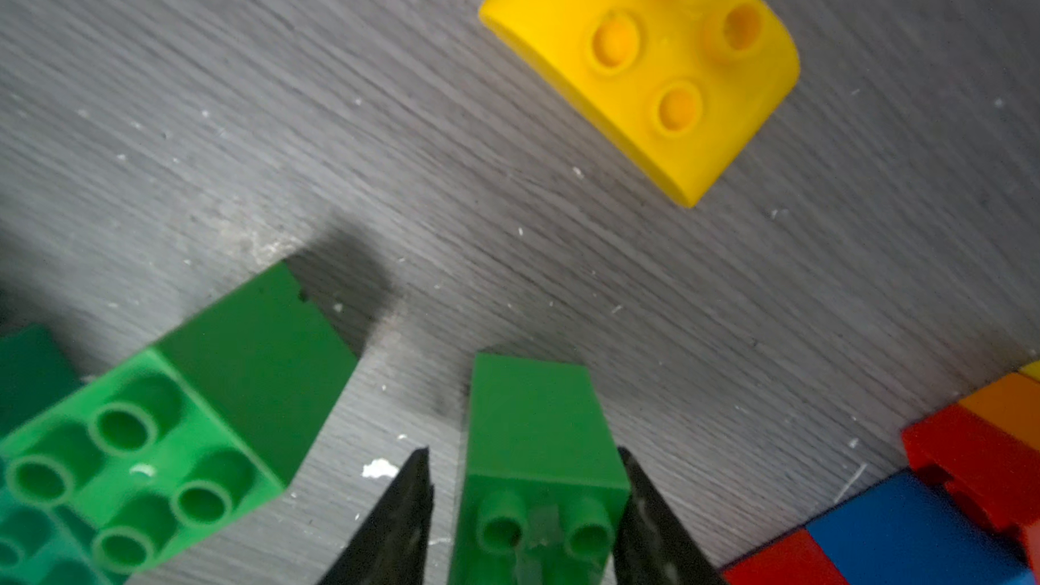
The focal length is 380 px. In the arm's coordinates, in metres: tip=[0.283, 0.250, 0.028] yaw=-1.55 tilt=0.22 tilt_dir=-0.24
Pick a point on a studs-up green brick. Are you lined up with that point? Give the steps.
Studs-up green brick: pixel (544, 474)
Where the gripper would land: (531, 466)
Gap right in the picture ≈ 0.000 m
Gap up in the picture ≈ 0.019 m (measured in the arm's xy plane; from this camera angle, the point appears below the landing spot)
Picture right, in the arm's axes = (cos(yaw), sin(yaw)) = (cos(-1.55), sin(-1.55)) = (0.021, -1.000)
Picture up, in the arm's axes = (-sin(yaw), cos(yaw)) = (1.000, 0.021)
Move = gap right × picture right + gap up × picture up = 0.000 × (0.021, -1.000) + 0.019 × (1.000, 0.021) = (0.019, 0.000) m
New position = tip + move = (0.283, 0.250) + (0.019, 0.000) = (0.302, 0.250) m
Length of the move = √(0.019² + 0.000²) = 0.019 m
Lined up (within 0.02 m)? 0.019 < 0.02, so yes
